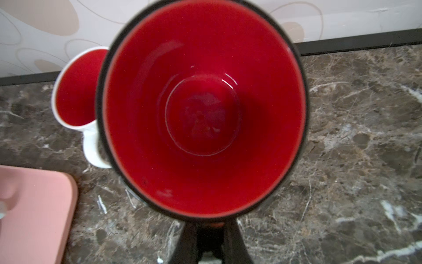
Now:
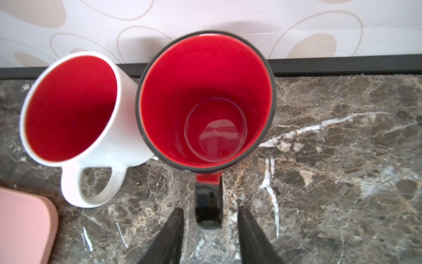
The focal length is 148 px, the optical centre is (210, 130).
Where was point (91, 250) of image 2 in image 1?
[106, 213]
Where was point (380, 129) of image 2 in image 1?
[339, 95]
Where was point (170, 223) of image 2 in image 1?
on the gripper
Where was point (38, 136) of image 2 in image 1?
[65, 111]
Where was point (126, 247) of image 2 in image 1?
[134, 207]
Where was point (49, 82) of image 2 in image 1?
[71, 71]
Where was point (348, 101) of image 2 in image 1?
[313, 75]
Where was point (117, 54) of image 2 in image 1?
hidden
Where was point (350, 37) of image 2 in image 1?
[313, 24]
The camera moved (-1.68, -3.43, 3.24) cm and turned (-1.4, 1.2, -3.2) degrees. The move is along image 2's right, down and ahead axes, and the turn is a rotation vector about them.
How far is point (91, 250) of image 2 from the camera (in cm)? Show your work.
Same point in image 1: (106, 213)
Lens distortion: small, but non-square pixels can throw off triangulation
Estimated depth ≈ 16.3 cm
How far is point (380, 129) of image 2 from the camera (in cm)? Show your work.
Same point in image 1: (339, 95)
Lens distortion: small
With the camera's turn undone = (339, 95) rotated by (1.4, -1.2, 3.2) degrees = (336, 99)
Parallax in x = 336 - 380 = -44 px
Pixels from centre = 336 - 210 = 126 px
Depth = (focal length × move right - pixels from centre × move ahead) / parallax = (148 × (-1.68) - 126 × 3.24) / (-44) = (-248.64 - 408.24) / (-44) = -656.88 / (-44) = 14.9 cm
